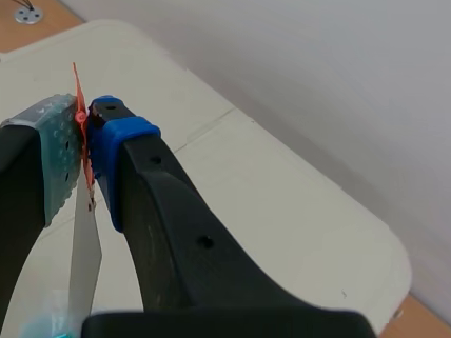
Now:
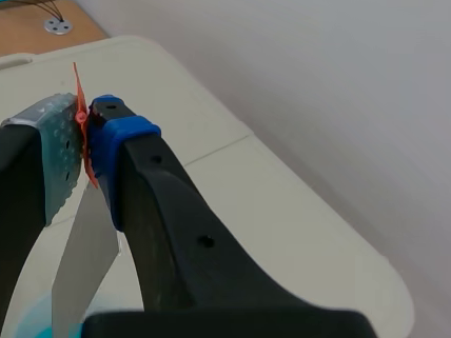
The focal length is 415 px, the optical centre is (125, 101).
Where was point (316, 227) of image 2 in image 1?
[310, 196]
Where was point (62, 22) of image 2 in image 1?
[32, 11]
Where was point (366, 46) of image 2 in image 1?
[343, 3]
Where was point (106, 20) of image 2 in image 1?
[78, 3]
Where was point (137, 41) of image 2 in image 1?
[109, 24]
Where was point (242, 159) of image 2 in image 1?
[229, 135]
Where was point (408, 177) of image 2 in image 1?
[397, 131]
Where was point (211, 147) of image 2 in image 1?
[196, 127]
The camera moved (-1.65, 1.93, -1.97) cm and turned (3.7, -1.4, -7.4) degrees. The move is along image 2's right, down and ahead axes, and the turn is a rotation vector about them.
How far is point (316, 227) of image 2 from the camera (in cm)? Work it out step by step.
In image 1: (310, 196)
Lens distortion: small
With the camera's turn undone = (310, 196) rotated by (-3.7, 1.4, 7.4) degrees = (310, 250)
Disparity in y = 250 − 227 = 23 px
Pixels from centre = 250 − 101 = 149 px
Depth = (focal length × move down − pixels from centre × move ahead) ÷ disparity = (415 × 1.93 − 149 × (-1.97)) ÷ 23 = (800.95 − (-293.53)) ÷ 23 = 1094.48 ÷ 23 = 47.6 cm
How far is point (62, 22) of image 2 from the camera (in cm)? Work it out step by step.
In image 1: (32, 11)
Lens distortion: small
With the camera's turn undone = (32, 11) rotated by (-3.7, 1.4, 7.4) degrees = (54, 29)
Disparity in x = 54 − 62 = -8 px, too small to triangulate
Depth by eye ≈ 108.6 cm
